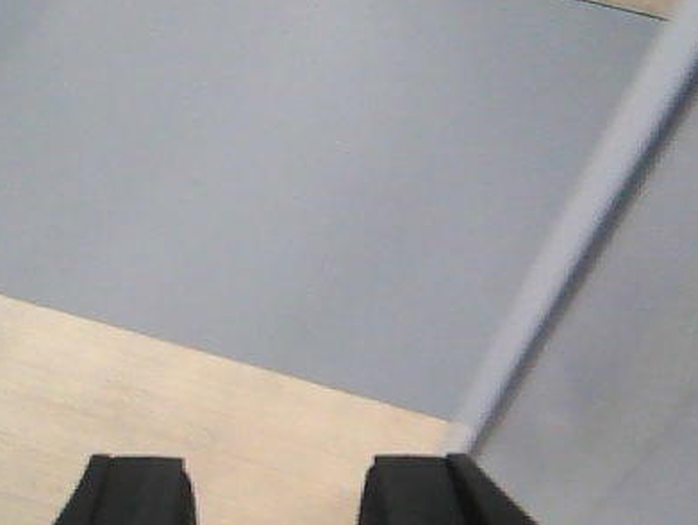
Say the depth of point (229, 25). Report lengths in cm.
214.0 centimeters
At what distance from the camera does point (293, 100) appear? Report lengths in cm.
196.2 centimeters
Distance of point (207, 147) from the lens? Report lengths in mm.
1788 millimeters
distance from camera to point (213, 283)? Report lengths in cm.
152.5 centimeters
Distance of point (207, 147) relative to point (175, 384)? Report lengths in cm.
63.3 centimeters
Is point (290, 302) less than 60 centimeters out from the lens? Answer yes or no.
No
